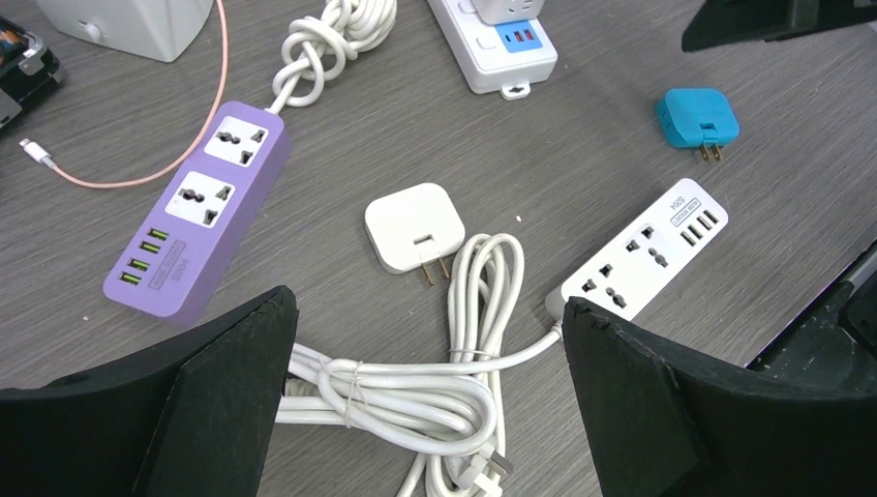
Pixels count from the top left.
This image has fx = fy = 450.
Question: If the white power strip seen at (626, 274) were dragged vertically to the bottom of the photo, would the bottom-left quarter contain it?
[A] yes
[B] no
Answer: [B]

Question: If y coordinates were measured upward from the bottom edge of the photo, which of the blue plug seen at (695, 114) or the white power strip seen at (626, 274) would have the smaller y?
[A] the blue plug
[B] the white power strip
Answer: [B]

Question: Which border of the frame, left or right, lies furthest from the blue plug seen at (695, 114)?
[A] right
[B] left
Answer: [B]

